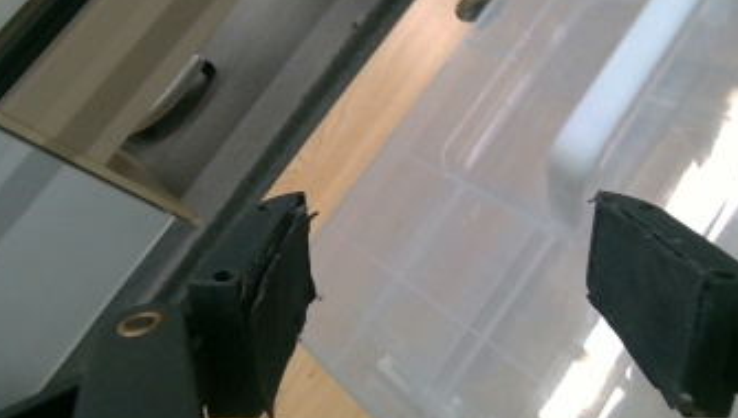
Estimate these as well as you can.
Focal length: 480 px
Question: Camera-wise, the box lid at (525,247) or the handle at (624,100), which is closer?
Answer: handle

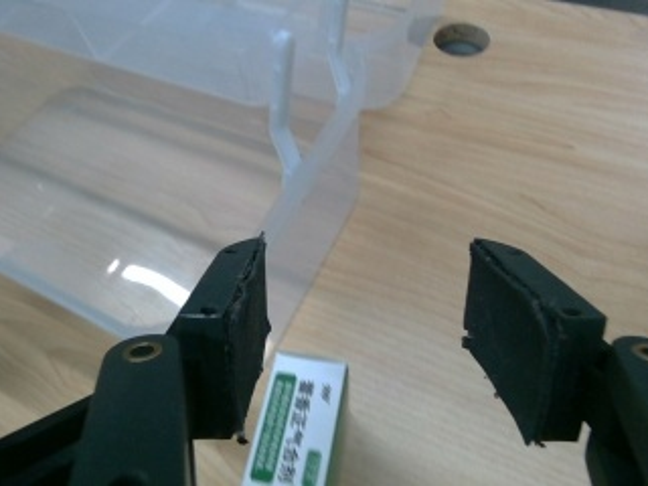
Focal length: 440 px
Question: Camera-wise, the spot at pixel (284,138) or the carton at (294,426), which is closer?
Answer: carton at (294,426)

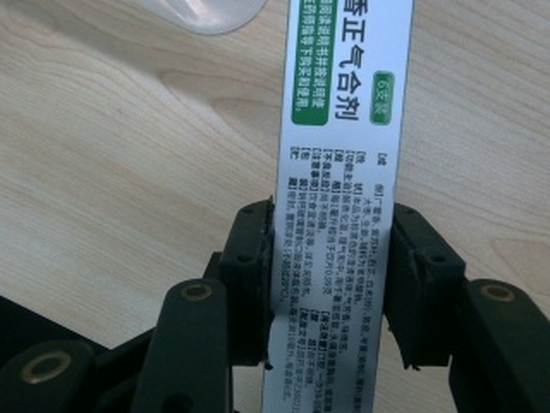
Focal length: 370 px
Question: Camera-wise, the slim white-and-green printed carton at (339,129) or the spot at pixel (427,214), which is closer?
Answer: slim white-and-green printed carton at (339,129)

